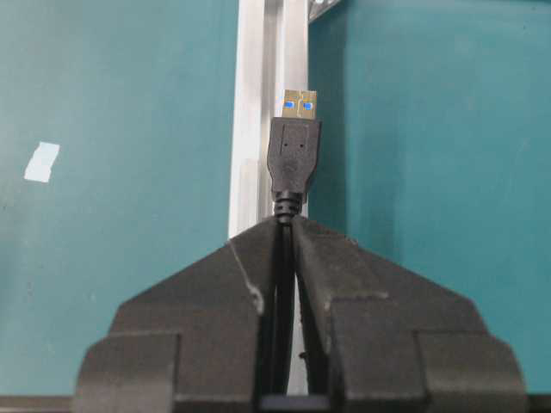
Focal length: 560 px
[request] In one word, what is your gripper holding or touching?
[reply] Cable
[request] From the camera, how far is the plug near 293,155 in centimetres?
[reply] The camera is 16.0 cm from the plug near 293,155.
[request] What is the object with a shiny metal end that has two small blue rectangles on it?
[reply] It is a USB connector.
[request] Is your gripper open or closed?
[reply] Your gripper is closed.
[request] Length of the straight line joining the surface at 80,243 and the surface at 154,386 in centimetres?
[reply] It comes to 17.5 cm.
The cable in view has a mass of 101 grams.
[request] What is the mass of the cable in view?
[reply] The cable has a mass of 101 grams.
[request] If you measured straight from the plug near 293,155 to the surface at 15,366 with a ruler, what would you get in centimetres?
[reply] About 13.6 cm.
